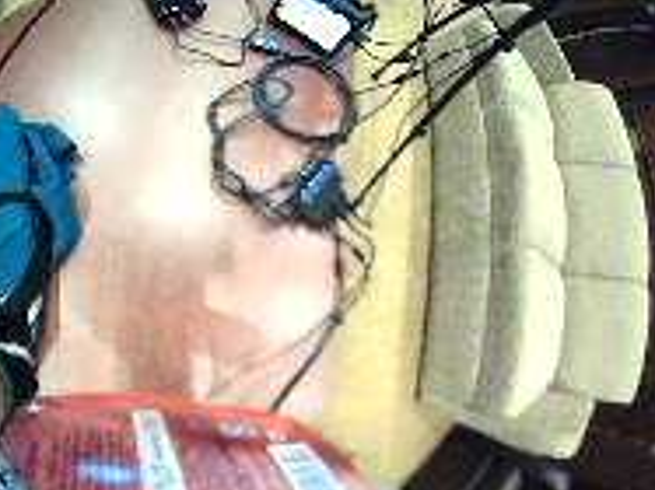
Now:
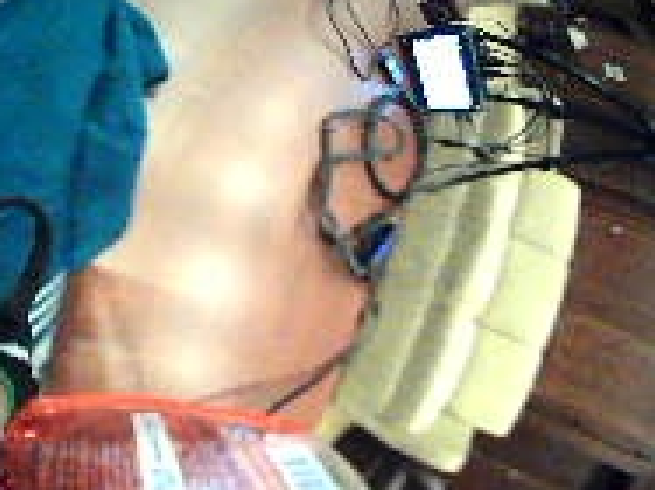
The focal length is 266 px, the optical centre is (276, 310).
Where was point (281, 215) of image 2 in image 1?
[198, 198]
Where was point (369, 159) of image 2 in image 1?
[268, 115]
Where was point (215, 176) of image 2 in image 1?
[130, 187]
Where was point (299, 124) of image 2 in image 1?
[188, 125]
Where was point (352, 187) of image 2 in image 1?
[258, 144]
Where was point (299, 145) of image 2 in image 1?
[194, 140]
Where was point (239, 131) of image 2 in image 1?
[138, 151]
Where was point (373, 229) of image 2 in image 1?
[302, 173]
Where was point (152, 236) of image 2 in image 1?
[99, 239]
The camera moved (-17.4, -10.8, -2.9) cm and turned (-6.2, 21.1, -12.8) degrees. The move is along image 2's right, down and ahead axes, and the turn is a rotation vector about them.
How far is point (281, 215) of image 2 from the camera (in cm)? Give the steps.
In image 1: (198, 198)
Lens distortion: too large to triangulate
Estimated depth: about 27.2 cm
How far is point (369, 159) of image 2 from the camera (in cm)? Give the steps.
In image 1: (268, 115)
Lens distortion: too large to triangulate
Estimated depth: about 29.8 cm
